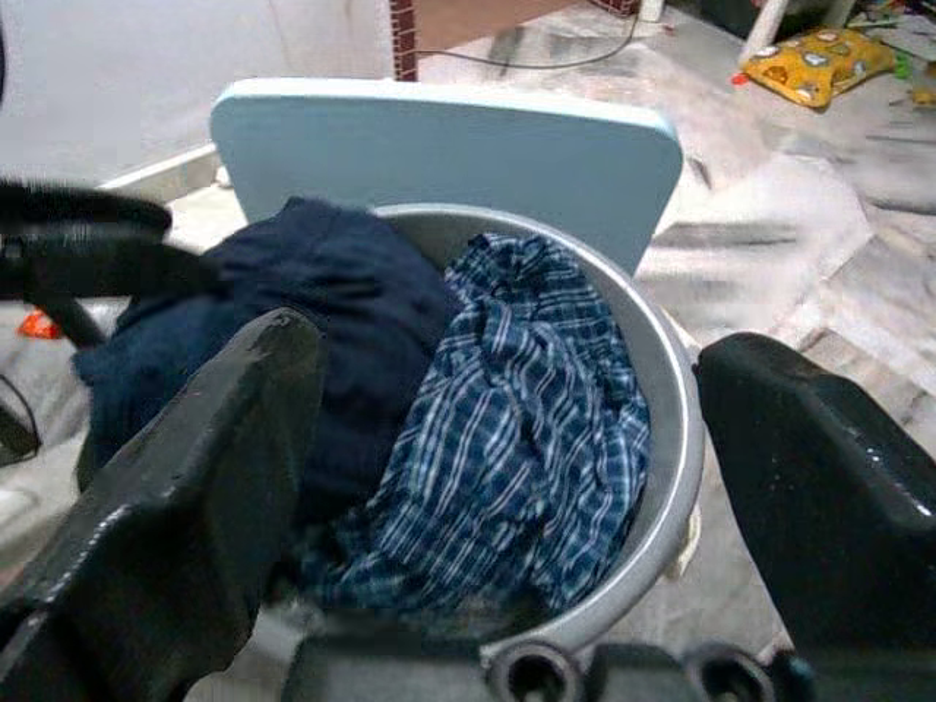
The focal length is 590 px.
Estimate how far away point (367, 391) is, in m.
0.343
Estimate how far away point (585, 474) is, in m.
0.379
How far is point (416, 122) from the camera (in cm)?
47.8
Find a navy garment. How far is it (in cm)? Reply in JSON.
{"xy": [326, 262], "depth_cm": 39.7}
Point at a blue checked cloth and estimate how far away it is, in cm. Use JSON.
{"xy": [505, 500], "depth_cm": 34.3}
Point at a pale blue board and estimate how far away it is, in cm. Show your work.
Pixel: (587, 167)
Endpoints: (213, 131), (671, 195)
Apparent size = √((671 − 213)² + (195 − 131)²) = 462 px
Real size ≈ 39.6 cm
Depth = focal length × real size ÷ apparent size = 590 × 39.6 ÷ 462 = 50.6 cm
